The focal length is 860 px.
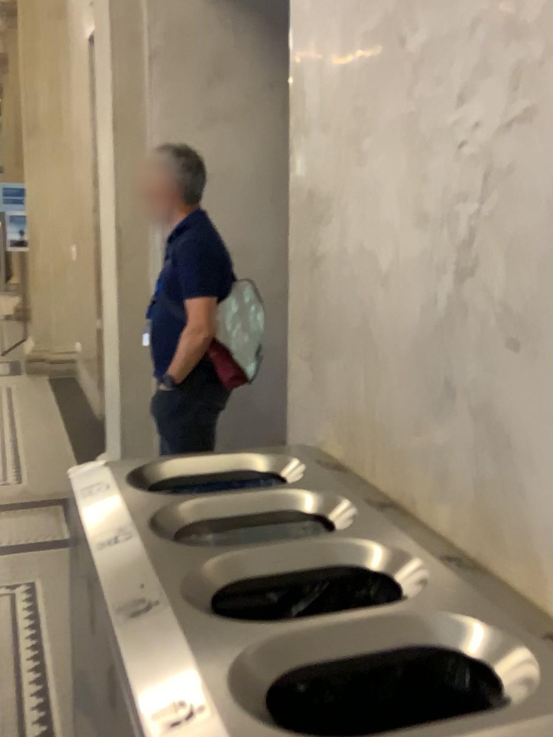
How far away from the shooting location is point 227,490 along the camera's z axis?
1.81 metres

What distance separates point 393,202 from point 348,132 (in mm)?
272

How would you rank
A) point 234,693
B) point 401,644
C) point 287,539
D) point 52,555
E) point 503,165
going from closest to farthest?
1. point 234,693
2. point 401,644
3. point 503,165
4. point 287,539
5. point 52,555

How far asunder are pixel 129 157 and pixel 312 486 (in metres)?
2.50

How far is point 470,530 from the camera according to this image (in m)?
1.40

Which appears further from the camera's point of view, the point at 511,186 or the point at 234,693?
the point at 511,186

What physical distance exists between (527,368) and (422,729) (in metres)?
0.53

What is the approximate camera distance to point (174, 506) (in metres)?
1.67

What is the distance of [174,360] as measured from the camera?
300 cm

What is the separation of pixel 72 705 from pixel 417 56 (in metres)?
2.25

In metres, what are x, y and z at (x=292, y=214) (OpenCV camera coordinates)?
(0.04, -0.38, 2.10)

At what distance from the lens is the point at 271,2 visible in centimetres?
374

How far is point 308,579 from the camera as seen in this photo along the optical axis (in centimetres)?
138

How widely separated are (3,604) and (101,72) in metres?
2.34

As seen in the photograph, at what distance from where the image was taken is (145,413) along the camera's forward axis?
4.14 m

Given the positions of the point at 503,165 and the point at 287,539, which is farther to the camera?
the point at 287,539

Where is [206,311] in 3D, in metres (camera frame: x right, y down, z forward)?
(-0.24, -0.20, 2.95)

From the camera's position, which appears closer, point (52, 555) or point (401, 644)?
point (401, 644)

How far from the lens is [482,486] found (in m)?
1.36

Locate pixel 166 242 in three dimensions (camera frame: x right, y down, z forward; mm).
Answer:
(-384, -439, 2986)

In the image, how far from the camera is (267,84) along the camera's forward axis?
384cm

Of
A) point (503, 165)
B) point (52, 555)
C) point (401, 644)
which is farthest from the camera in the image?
point (52, 555)

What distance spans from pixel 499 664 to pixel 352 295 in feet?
2.92
